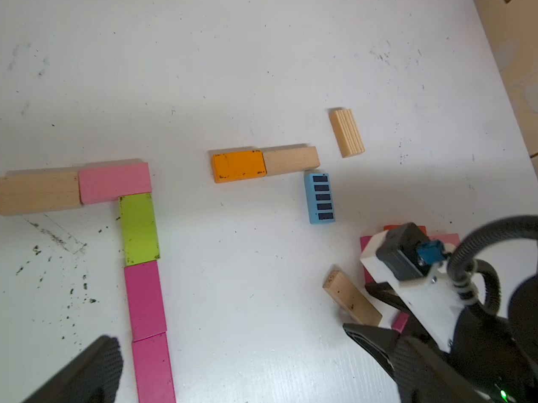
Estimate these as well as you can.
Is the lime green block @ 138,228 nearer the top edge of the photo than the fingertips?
Yes.

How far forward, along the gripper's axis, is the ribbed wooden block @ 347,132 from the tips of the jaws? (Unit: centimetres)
To be level with the ribbed wooden block @ 347,132, the gripper must still advance 30.6 centimetres.

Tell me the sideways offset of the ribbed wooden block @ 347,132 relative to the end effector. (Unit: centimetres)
Lining my fingers up with the ribbed wooden block @ 347,132 takes a sideways move of 11.6 centimetres right.

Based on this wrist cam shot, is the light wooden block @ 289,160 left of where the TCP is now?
No.

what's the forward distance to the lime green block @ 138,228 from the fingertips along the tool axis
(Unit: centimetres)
Ignoring sideways offset, the lime green block @ 138,228 is ahead of the fingertips along the approach axis by 15.7 centimetres.

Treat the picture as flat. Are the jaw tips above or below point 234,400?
In the picture, the jaw tips are above point 234,400.

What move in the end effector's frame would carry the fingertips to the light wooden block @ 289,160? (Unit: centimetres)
The hand-frame displacement from the fingertips to the light wooden block @ 289,160 is 3.5 centimetres right, 3.5 centimetres down and 25.3 centimetres forward.

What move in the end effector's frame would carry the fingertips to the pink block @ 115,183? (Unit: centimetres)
The fingertips will meet the pink block @ 115,183 after a gripper-frame move of 13.4 centimetres left, 2.6 centimetres down and 17.6 centimetres forward.

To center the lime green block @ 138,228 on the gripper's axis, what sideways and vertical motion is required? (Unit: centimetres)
The sideways and vertical offset from the gripper's axis to the lime green block @ 138,228 is 11.2 centimetres left and 6.0 centimetres down.

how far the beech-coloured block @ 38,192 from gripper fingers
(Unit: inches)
The distance from the fingertips to the beech-coloured block @ 38,192 is 9.6 inches.

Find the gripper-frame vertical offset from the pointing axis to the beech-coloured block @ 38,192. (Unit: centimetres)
The TCP, moving up or down in gripper coordinates to center on the beech-coloured block @ 38,192, needs to go 2.2 centimetres down.

